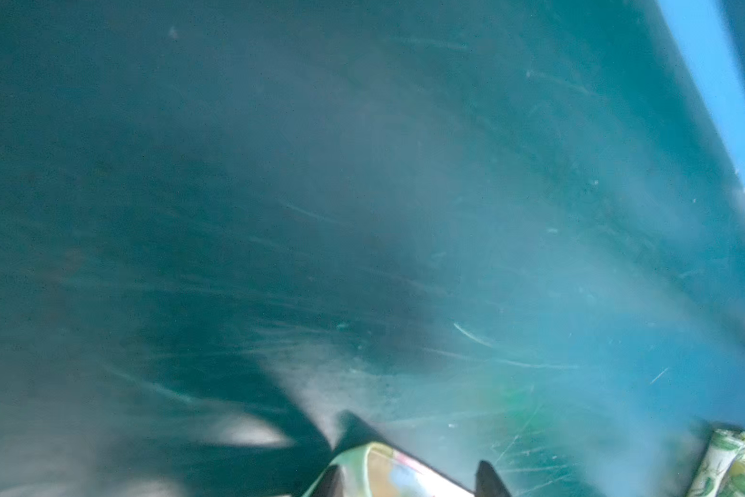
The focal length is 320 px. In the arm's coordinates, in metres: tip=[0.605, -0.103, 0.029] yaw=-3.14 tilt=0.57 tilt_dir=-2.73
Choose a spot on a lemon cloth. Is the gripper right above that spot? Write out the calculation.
Lemon cloth: pixel (741, 494)
Going straight down, the gripper lands at: (386, 443)
Offset right in the picture ≈ 0.380 m
Offset up in the picture ≈ -0.192 m
Picture right, in the arm's axes = (cos(yaw), sin(yaw)) = (cos(-3.14), sin(-3.14)) = (-1.000, -0.002)
Picture up, in the arm's axes = (-sin(yaw), cos(yaw)) = (0.002, -1.000)
Move = offset right × picture right + offset up × picture up = 0.380 × (-1.000, -0.002) + (-0.192) × (0.002, -1.000) = (-0.380, 0.191) m
Goal = tip + move = (0.605, -0.103) + (-0.380, 0.191) = (0.225, 0.088) m
Distance to move = √((-0.380)² + 0.191²) = 0.425 m
Lined up (within 0.02 m)? 0.425 ≥ 0.02, so no
